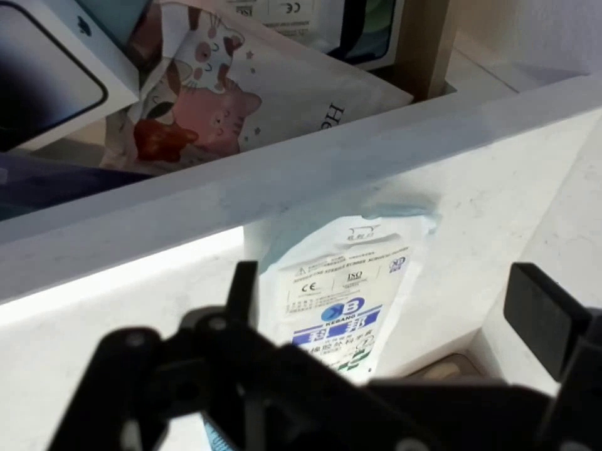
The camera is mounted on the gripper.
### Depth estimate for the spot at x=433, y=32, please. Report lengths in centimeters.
~36.8 centimeters.

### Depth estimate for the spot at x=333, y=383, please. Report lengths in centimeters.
~8.7 centimeters.

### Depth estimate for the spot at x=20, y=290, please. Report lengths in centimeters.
~21.3 centimeters.

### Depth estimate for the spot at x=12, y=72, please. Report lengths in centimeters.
~25.3 centimeters.

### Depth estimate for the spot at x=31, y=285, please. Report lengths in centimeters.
~21.5 centimeters.

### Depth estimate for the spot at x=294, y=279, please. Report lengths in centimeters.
~28.4 centimeters.

